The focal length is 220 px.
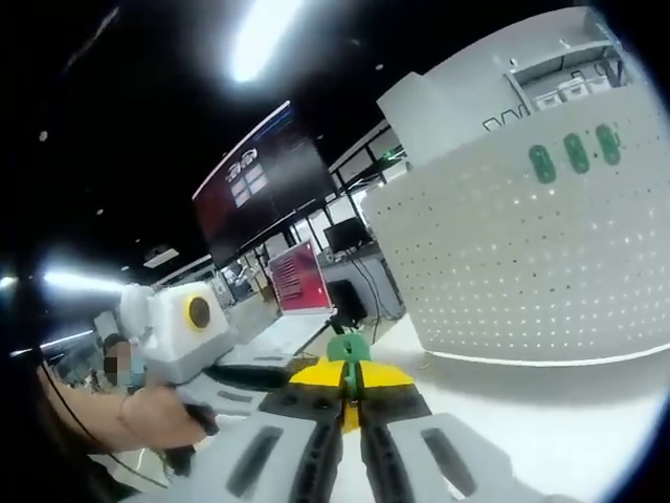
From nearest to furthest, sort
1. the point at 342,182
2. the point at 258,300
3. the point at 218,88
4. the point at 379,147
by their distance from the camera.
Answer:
the point at 218,88, the point at 379,147, the point at 258,300, the point at 342,182

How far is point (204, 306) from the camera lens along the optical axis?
5.26 inches

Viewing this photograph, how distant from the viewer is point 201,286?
13.9 cm

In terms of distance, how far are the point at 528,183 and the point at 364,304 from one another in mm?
2631

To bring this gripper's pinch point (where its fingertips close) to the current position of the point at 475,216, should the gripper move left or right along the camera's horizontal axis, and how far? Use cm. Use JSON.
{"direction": "right", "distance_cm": 16.1}

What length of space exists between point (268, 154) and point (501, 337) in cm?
74.4

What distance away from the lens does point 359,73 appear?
194.4 centimetres

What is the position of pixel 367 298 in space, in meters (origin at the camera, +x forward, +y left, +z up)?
(2.659, -0.240, -0.495)

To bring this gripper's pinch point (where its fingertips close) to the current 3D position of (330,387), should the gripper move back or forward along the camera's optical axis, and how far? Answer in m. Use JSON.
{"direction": "back", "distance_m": 0.051}

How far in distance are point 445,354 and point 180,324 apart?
48.1 cm

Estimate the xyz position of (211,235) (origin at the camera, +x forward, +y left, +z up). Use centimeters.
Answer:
(76.0, 54.2, 8.8)

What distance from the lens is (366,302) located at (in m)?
2.689

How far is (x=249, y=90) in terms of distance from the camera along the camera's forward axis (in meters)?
1.624

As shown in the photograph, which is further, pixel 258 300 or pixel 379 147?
pixel 258 300

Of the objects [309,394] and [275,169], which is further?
[275,169]

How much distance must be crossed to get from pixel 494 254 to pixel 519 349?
0.599 feet

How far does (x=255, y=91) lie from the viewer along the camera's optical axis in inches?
66.42

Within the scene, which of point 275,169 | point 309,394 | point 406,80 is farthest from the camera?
point 406,80

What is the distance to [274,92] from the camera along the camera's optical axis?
1838 mm

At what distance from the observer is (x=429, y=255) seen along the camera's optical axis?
1.147 feet

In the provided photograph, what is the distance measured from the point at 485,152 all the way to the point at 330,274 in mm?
2831

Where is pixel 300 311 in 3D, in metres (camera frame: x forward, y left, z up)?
(0.804, 0.177, -0.204)

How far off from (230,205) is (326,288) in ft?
1.469

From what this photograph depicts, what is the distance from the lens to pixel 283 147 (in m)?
0.578

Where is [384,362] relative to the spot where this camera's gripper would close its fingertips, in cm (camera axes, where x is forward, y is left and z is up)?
(37.9, -8.0, -20.6)

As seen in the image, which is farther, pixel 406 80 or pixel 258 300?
pixel 258 300

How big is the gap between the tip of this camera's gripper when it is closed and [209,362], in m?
0.117
